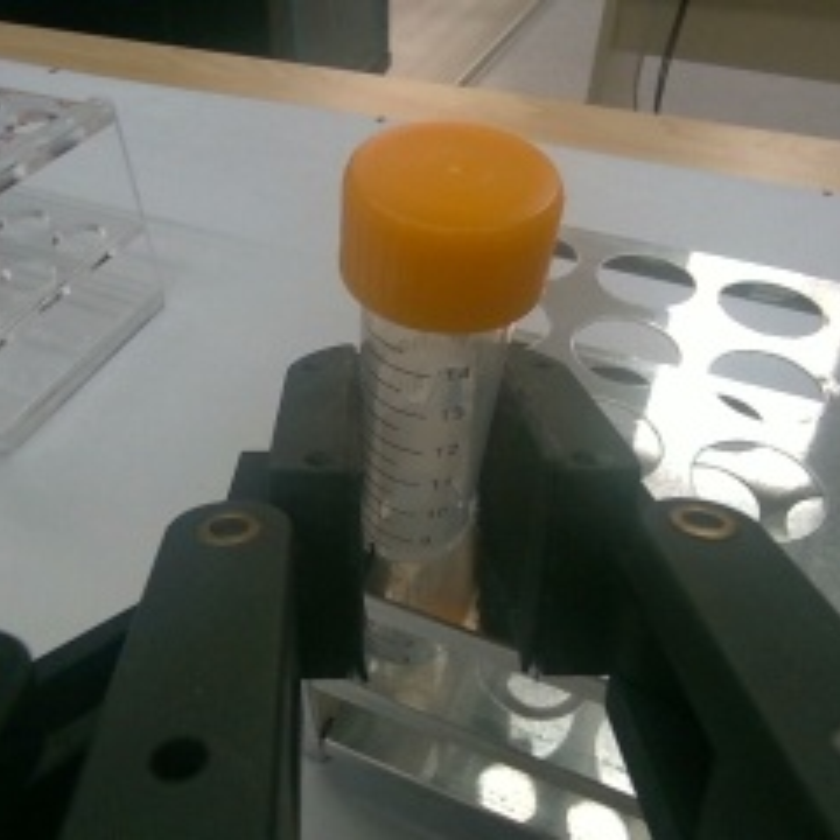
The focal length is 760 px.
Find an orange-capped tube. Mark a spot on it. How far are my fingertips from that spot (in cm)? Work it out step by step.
Where the fingertips would meet: pixel (426, 478), depth ~ 11.2 cm
Orange-capped tube: pixel (453, 187), depth ~ 6.8 cm
Ahead = object depth - fingertip depth = 6.8 - 11.2 = -4.4 cm
Right of the fingertips ~ -0.1 cm
Down from the fingertips ~ -2.9 cm
Total distance = sqrt(ahead**2 + right**2 + down**2) = sqrt((-4.4)**2 + (-0.1)**2 + (-2.9)**2) = 5.3 cm
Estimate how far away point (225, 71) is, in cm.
46.5
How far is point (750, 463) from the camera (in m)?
0.114
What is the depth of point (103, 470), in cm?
21.4
